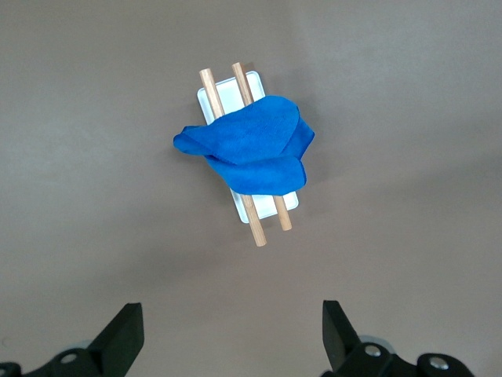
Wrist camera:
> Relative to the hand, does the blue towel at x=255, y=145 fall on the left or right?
right
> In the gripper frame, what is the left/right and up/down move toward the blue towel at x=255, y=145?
right by 1.2 cm, up by 10.0 cm
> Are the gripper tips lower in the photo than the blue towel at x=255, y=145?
yes
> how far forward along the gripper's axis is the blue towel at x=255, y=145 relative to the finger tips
22.5 cm
